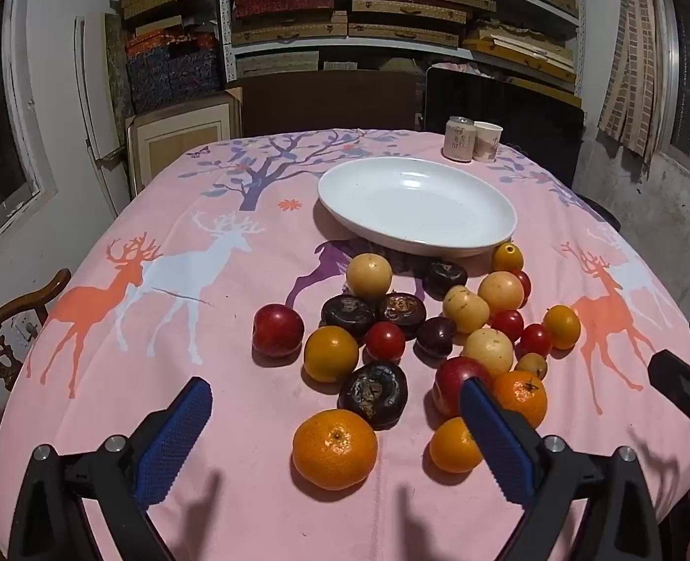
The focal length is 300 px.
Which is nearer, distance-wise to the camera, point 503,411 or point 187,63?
point 503,411

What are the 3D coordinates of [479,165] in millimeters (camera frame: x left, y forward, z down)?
(-289, 570, -248)

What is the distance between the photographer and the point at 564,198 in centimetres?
46.1

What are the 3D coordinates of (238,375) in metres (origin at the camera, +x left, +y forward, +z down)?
(0.078, 0.205, 0.069)

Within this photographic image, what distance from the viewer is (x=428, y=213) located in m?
0.38

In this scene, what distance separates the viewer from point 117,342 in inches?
8.50

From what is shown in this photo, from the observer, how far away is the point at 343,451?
13.5cm

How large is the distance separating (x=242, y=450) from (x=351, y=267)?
163mm

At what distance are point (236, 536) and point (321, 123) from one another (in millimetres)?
1488

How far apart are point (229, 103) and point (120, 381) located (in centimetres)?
138.8

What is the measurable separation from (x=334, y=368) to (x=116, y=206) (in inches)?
65.16

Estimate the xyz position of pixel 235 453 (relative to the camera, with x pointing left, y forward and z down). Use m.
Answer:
(0.069, 0.160, 0.109)

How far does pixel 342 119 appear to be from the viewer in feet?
4.28

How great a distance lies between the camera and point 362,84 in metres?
1.21

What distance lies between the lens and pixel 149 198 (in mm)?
431

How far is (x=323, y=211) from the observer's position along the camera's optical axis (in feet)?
1.25

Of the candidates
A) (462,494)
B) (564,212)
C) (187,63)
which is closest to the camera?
(462,494)

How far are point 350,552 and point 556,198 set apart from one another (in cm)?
58.3

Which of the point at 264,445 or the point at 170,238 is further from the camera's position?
the point at 170,238

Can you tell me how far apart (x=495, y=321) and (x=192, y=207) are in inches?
16.06

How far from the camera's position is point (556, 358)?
212 millimetres

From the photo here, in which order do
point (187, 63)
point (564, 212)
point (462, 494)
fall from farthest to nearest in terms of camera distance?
1. point (187, 63)
2. point (564, 212)
3. point (462, 494)

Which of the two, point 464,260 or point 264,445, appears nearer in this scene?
point 264,445
